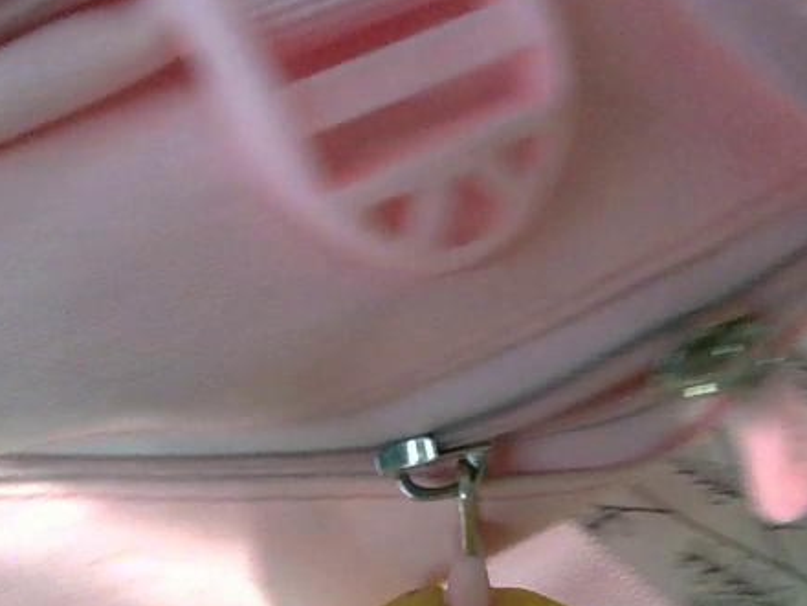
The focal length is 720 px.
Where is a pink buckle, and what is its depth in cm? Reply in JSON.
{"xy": [378, 56], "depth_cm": 6.8}
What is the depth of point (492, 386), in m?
0.082
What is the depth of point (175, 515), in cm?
8.7
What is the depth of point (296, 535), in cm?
9.2
